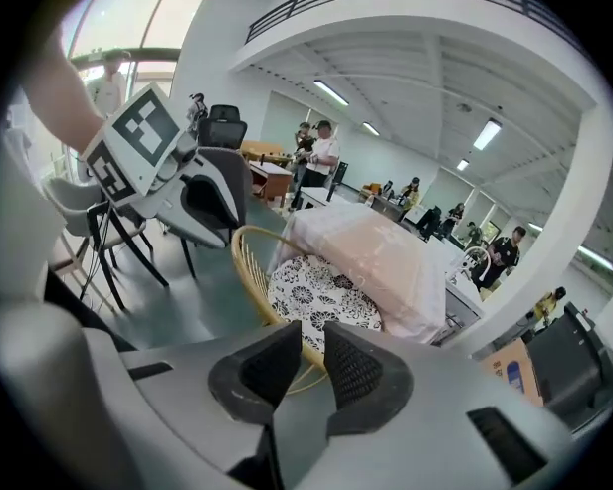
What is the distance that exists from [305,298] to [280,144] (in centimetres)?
476.5

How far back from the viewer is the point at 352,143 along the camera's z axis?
5.146 metres

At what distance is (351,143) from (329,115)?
5.004ft

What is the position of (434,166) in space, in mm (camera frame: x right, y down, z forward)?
(4181, -2632, 3694)

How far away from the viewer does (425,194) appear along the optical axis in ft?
13.600

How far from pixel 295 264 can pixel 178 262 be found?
38.27 inches

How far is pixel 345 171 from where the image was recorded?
5632 mm

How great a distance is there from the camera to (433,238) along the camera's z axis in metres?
1.318

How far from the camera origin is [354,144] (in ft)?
16.740

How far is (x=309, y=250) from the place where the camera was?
0.551m

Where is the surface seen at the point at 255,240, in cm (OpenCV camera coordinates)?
(-50.2, -5.0, 143.4)

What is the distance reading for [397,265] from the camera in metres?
0.467

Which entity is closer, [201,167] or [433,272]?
[201,167]

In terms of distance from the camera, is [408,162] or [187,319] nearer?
[187,319]

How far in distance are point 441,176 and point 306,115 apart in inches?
186.24

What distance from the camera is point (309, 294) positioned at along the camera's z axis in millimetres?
508

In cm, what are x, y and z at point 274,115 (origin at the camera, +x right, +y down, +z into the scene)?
(-89.6, -349.4, 331.0)

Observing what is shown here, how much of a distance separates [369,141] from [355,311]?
248.85 inches

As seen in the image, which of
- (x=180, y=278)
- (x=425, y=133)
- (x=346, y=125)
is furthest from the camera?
(x=346, y=125)

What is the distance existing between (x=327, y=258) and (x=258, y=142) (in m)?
3.986

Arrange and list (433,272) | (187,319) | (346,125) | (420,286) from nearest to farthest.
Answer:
(420,286), (433,272), (187,319), (346,125)

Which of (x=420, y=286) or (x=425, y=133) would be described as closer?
(x=420, y=286)

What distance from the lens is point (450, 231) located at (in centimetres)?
300.9
